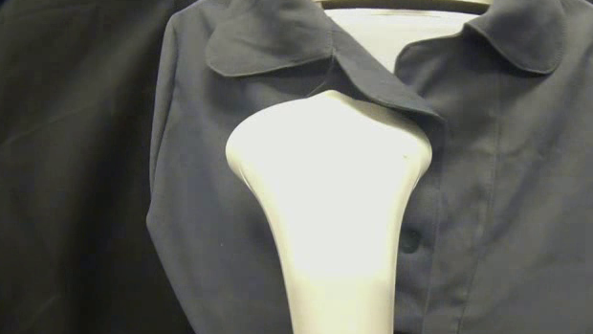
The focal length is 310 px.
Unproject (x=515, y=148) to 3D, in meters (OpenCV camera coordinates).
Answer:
(0.143, -0.023, 0.175)

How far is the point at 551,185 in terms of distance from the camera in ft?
0.56

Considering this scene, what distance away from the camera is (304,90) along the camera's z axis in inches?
7.91

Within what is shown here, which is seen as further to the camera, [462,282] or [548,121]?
[462,282]

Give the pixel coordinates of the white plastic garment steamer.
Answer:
[332, 211]

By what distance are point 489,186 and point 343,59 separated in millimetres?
134

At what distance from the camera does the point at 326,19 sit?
0.18 meters

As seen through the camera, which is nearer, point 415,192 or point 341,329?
point 341,329

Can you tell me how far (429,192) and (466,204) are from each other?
0.03m

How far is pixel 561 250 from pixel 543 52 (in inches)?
6.83

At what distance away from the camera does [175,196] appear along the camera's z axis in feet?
0.76

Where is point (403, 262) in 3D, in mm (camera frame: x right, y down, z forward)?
(76, 77, 205)

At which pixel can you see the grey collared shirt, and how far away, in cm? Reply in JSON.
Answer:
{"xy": [521, 202], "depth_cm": 17.8}

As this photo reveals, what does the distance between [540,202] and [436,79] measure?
0.12 meters

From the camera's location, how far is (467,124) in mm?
183

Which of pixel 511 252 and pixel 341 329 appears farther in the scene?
pixel 511 252

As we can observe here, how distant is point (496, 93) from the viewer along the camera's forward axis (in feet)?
0.57

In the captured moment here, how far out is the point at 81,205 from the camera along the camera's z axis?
43.8 centimetres

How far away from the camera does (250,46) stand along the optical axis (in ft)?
0.65
